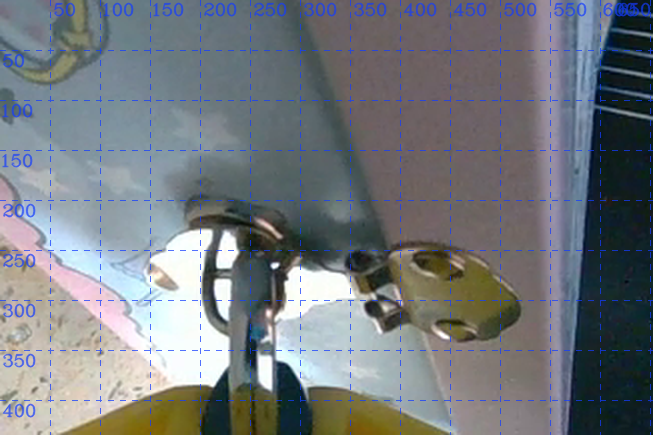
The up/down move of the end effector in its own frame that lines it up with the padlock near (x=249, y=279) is 2 centimetres up.
